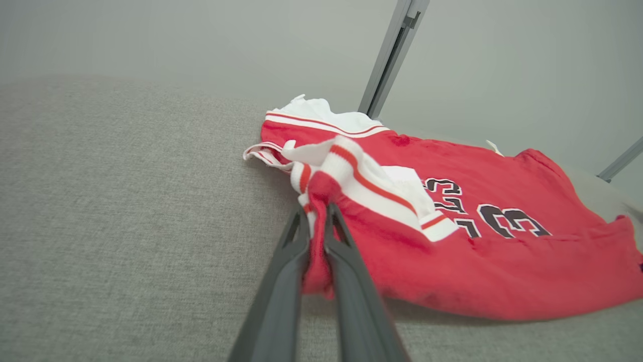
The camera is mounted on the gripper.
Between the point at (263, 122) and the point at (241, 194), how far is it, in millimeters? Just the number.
124
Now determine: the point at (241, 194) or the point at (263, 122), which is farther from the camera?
point at (263, 122)
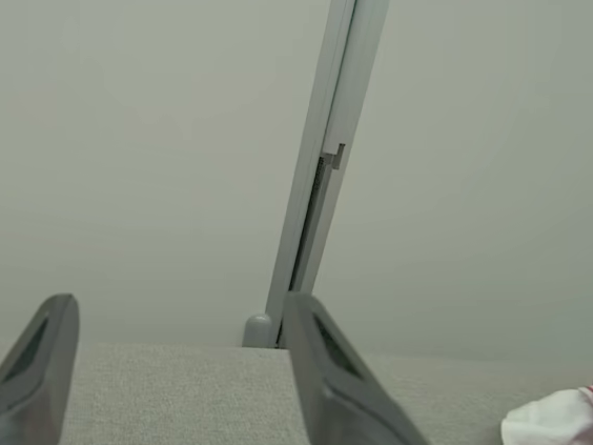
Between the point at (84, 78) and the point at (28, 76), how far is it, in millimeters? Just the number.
65
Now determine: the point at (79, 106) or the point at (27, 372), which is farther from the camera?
point at (79, 106)
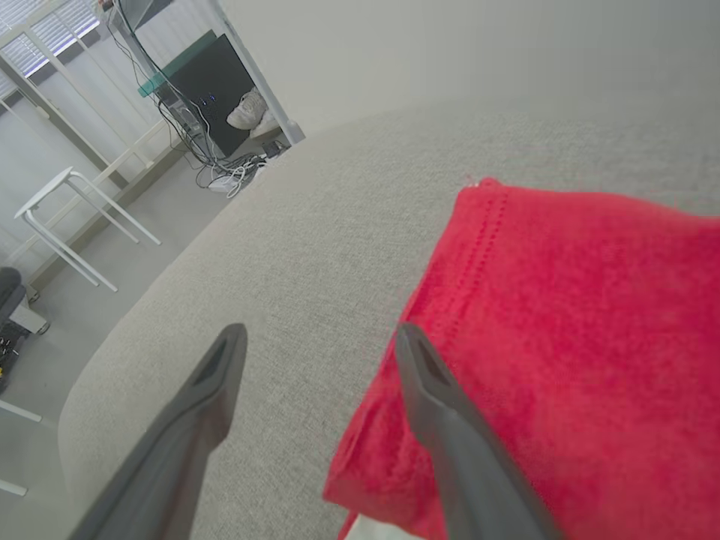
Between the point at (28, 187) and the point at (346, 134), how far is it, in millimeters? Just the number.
2657
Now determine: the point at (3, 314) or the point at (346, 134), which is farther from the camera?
point at (346, 134)
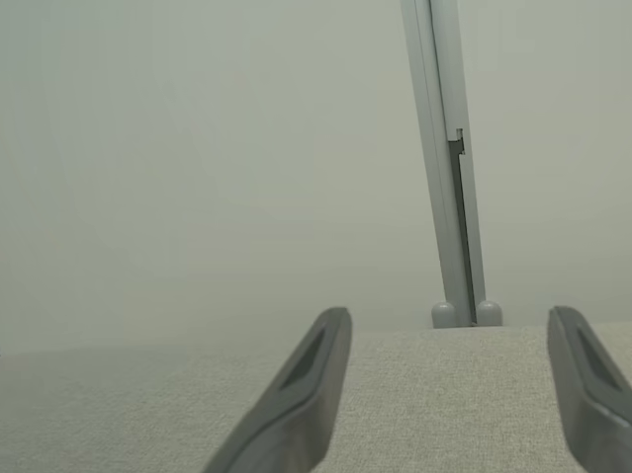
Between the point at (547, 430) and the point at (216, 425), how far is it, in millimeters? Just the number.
219
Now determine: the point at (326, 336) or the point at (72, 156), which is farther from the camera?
point at (72, 156)
